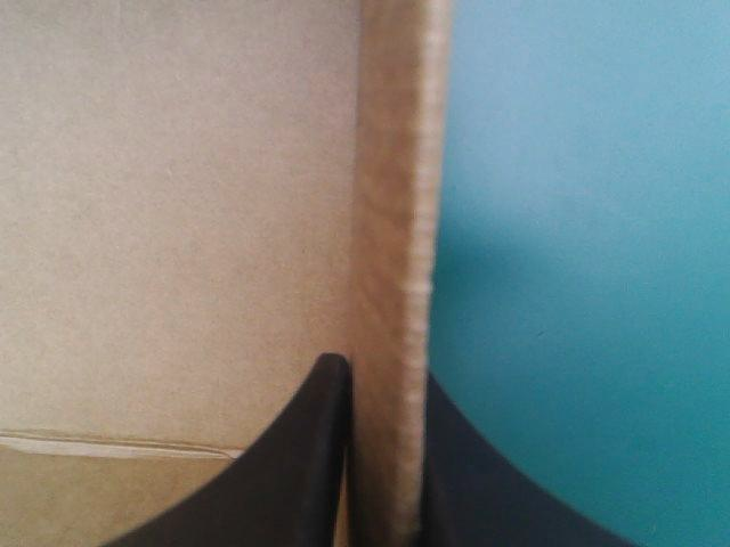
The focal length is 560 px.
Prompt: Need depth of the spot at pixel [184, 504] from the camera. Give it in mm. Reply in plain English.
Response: The z-distance from the camera to the spot at pixel [184, 504] is 67 millimetres.

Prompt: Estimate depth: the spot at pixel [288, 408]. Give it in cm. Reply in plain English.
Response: The spot at pixel [288, 408] lies at roughly 9.4 centimetres from the camera.

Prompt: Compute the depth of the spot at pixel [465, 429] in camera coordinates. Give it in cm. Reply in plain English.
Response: Seen from the camera, the spot at pixel [465, 429] lies at a depth of 8.9 centimetres.

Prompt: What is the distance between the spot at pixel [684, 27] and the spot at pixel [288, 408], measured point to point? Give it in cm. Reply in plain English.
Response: Measured in 3D, the distance from the spot at pixel [684, 27] to the spot at pixel [288, 408] is 14.2 centimetres.

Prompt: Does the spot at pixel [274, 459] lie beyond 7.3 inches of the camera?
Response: no

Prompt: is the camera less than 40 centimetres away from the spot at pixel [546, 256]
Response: yes

